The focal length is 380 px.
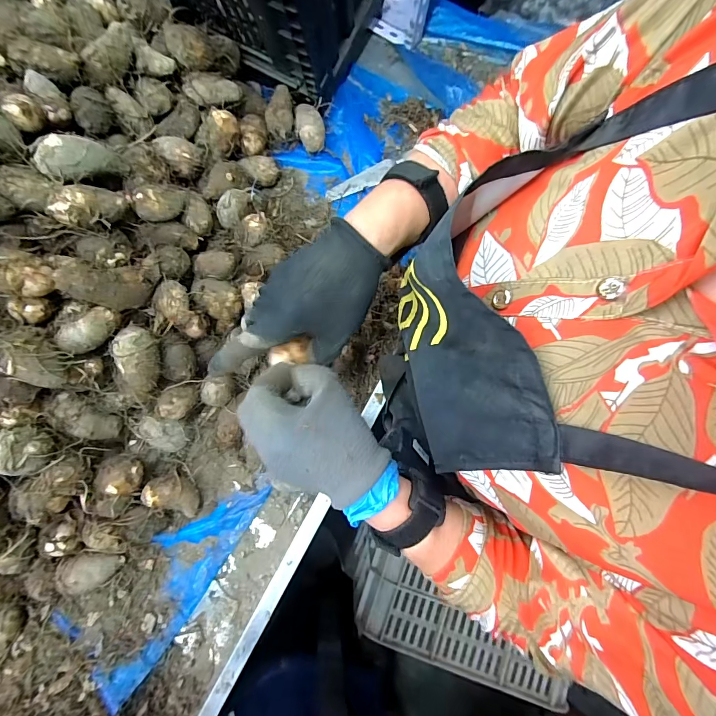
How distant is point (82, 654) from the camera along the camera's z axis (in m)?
0.445

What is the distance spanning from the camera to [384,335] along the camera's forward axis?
0.502 metres

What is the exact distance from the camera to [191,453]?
479 mm

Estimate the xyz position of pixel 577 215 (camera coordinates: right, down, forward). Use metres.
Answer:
(0.120, -0.078, 0.206)

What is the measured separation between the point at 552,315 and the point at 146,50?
577mm

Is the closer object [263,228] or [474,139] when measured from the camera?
[474,139]

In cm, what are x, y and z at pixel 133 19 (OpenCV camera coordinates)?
(-28.0, -42.1, 46.9)

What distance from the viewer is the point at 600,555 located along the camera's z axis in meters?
0.182

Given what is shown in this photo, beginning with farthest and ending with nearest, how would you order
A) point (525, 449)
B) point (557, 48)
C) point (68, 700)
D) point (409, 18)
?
point (409, 18) → point (68, 700) → point (557, 48) → point (525, 449)

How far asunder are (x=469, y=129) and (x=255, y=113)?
0.369 meters

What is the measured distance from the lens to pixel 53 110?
42.1 centimetres

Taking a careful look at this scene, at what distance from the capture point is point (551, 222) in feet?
0.715

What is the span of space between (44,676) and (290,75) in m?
0.811

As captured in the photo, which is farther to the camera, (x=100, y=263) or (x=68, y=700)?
(x=68, y=700)

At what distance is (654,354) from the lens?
0.552 ft

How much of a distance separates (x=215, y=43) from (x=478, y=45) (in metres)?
0.383

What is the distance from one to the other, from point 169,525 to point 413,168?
19.11 inches

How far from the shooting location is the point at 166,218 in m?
0.430

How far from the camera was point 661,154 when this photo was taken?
17.4 centimetres

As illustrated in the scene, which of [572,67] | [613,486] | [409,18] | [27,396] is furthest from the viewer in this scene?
[409,18]

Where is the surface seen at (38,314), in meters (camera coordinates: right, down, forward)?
(-0.312, -0.042, 0.369)

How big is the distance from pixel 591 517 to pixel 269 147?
1.886 feet

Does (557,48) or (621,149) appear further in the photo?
(557,48)
